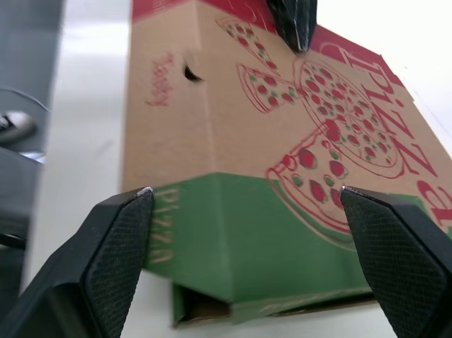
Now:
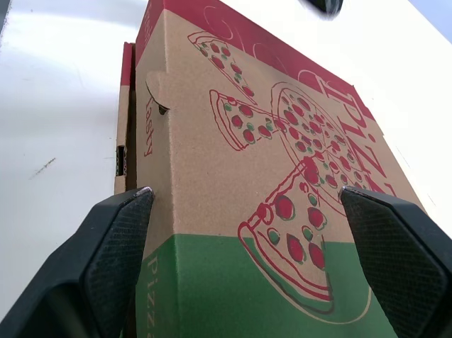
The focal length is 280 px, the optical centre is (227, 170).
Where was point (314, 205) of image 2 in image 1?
[336, 159]
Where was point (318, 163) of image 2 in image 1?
[340, 125]
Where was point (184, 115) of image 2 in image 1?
[216, 85]
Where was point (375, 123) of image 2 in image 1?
[403, 89]
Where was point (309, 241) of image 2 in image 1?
[331, 187]
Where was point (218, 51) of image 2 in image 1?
[243, 32]
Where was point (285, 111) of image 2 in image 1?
[307, 81]
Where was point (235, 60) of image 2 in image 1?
[258, 39]
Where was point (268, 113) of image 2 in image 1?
[291, 83]
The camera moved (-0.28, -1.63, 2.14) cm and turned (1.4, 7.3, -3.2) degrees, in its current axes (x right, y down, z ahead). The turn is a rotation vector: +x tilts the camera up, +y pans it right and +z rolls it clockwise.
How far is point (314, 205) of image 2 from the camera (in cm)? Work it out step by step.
Match in image 1: (336, 159)
Lens distortion: small
Without the rotation = (336, 159) rotated by (-1.4, -7.3, 3.2) degrees = (297, 171)
Shift in y = 171 − 205 = -34 px
Pixels from centre = 171 − 170 = 1 px
Depth = (focal length × move down − pixels from centre × move ahead) ÷ shift = (280 × (-1.63) − 1 × 2.14) ÷ (-34) = (-456.4 − 2.14) ÷ (-34) = -458.54 ÷ (-34) = 13.5 cm
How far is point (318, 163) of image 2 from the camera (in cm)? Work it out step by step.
Match in image 1: (340, 125)
Lens distortion: small
Without the rotation = (340, 125) rotated by (-1.4, -7.3, 3.2) degrees = (302, 139)
Shift in y = 139 − 163 = -24 px
Pixels from centre = 139 − 170 = -31 px
Depth = (focal length × move down − pixels from centre × move ahead) ÷ shift = (280 × (-1.63) − (-31) × 2.14) ÷ (-24) = (-456.4 − (-66.34)) ÷ (-24) = -390.06 ÷ (-24) = 16.3 cm
